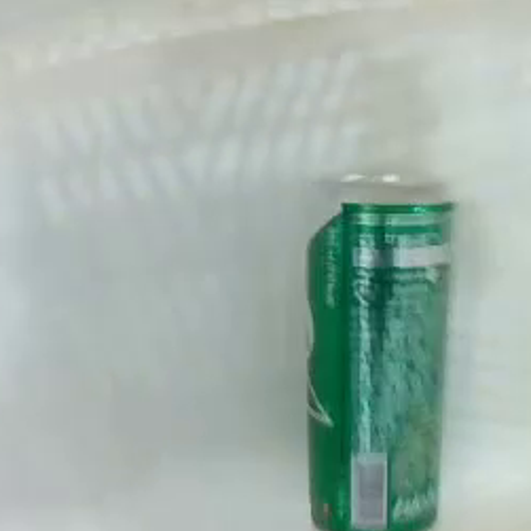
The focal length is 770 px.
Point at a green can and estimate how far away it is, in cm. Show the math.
Position in the image: (379, 371)
Opposite edges: (307, 361), (445, 366)
Span in the image = √((445 - 307)² + (366 - 361)²) = 138 px
Physical span ≈ 5.1 cm
Depth = focal length × physical span / span in the image = 770 × 5.1 / 138 = 28.5 cm
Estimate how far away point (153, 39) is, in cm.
25.5
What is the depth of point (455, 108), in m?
0.28
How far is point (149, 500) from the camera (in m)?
0.32
